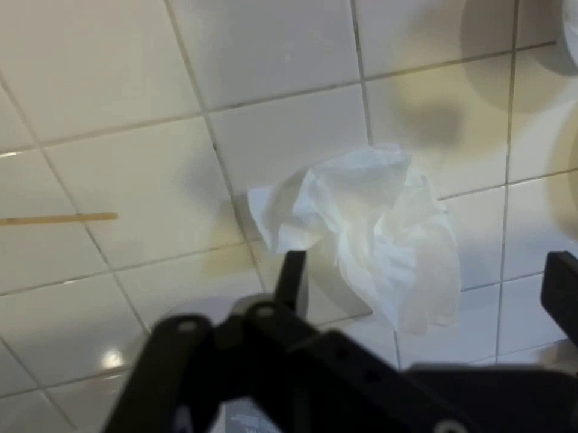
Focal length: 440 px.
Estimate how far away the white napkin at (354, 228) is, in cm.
37.0
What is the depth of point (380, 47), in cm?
29.8
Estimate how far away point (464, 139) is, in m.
0.345
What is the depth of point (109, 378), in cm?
42.2
